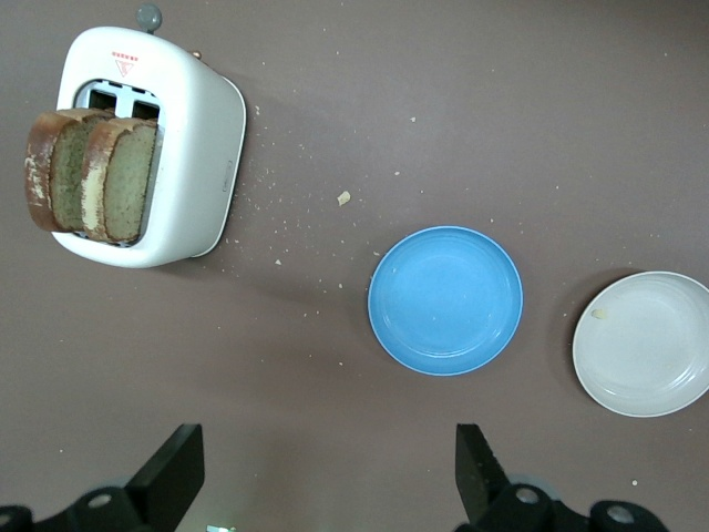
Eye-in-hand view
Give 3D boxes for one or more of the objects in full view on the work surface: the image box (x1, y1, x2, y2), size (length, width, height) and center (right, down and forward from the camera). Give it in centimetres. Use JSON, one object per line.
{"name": "blue plate", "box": [368, 226, 523, 376], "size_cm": [19.3, 19.3, 1.7], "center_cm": [11.8, 4.7, 56.6]}

